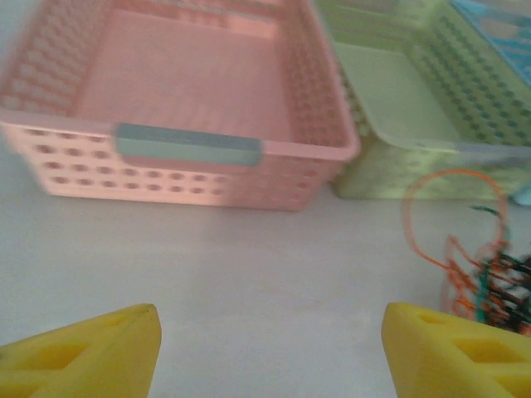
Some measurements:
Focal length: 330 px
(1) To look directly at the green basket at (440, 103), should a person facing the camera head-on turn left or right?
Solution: left
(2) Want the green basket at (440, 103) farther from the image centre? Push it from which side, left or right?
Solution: left
